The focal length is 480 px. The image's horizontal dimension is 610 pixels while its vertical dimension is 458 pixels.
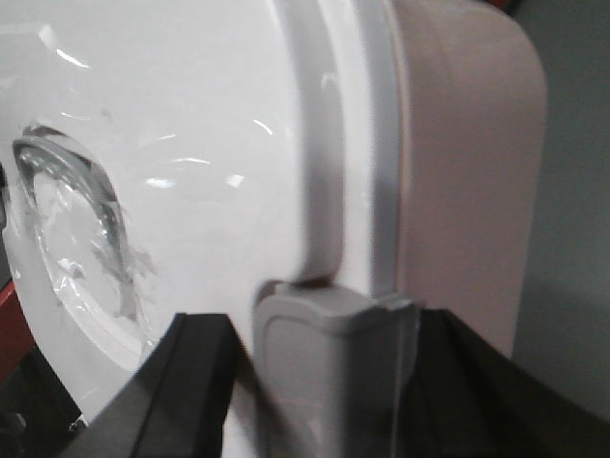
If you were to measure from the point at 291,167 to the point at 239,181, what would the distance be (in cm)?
1.7

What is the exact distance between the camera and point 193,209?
12.1 cm

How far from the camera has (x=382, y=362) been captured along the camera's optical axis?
0.301 feet

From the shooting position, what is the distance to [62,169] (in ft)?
0.56

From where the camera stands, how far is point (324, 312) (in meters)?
0.09

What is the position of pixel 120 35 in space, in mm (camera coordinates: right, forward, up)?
(-46, 120, 49)

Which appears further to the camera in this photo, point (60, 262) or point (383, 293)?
point (60, 262)

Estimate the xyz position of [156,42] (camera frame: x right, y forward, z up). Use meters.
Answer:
(-0.035, 0.113, 0.044)

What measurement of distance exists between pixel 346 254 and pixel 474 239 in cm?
4.4

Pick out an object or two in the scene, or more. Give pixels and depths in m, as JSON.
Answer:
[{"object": "latch", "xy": [331, 375], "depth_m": 0.089}]

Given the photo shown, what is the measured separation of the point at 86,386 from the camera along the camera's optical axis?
294 mm

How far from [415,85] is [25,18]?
13.7cm

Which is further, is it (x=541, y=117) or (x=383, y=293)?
(x=541, y=117)

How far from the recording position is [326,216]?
97 mm

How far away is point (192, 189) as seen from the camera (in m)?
0.12

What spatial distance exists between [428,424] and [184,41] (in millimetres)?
91

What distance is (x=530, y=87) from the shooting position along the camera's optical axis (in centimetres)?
12.5

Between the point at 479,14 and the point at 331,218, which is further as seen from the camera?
the point at 479,14
